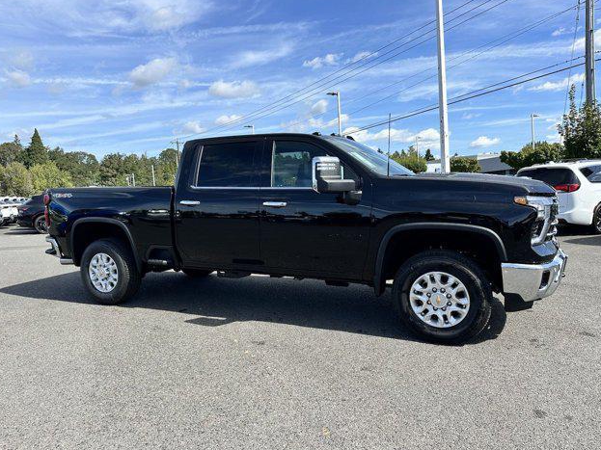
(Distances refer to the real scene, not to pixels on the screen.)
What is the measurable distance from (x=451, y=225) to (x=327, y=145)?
4.82ft

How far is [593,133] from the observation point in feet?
55.7

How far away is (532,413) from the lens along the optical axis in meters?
3.05

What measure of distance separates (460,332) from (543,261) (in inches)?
36.3

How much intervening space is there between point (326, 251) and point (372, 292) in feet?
5.94

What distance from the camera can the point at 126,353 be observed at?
4.29m

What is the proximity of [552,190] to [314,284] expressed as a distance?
3.47 m

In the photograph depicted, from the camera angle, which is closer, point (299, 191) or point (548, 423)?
point (548, 423)

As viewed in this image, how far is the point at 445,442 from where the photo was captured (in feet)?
9.01

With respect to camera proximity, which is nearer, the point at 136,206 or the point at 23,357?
the point at 23,357

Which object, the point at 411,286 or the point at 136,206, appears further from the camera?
the point at 136,206

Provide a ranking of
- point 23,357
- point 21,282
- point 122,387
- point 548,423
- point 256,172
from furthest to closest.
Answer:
point 21,282 > point 256,172 > point 23,357 > point 122,387 > point 548,423

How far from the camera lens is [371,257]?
450cm

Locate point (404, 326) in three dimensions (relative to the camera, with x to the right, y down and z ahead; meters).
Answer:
(1.00, 0.97, 4.59)

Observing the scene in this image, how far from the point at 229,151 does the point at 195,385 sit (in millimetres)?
2699

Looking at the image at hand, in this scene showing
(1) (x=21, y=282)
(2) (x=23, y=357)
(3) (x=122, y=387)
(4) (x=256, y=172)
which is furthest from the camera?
(1) (x=21, y=282)

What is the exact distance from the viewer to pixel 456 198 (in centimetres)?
412

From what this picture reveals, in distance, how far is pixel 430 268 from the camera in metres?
4.25

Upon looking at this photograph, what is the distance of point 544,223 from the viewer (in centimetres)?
412

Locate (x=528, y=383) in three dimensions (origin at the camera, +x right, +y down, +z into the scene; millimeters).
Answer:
(1654, 1149, 3481)

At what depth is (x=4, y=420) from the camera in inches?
123

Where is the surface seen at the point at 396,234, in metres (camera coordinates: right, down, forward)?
(0.88, 0.09, 4.38)

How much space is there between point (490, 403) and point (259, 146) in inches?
131
